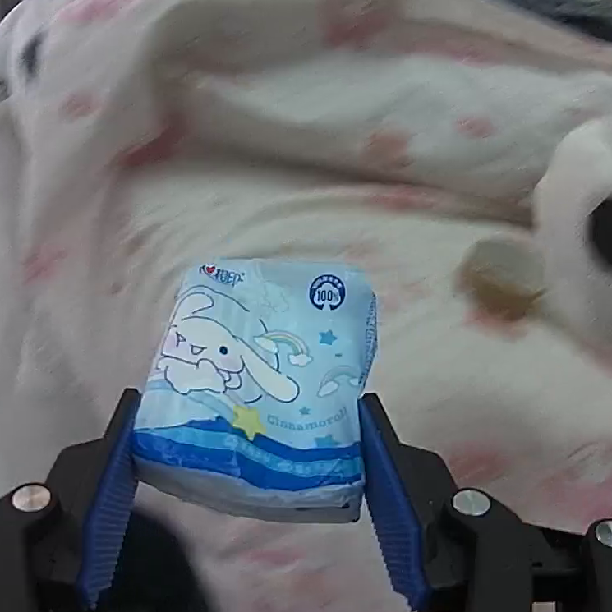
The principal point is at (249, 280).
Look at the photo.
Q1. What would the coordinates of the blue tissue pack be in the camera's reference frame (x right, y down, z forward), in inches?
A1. 0.1, 1.1, 4.6

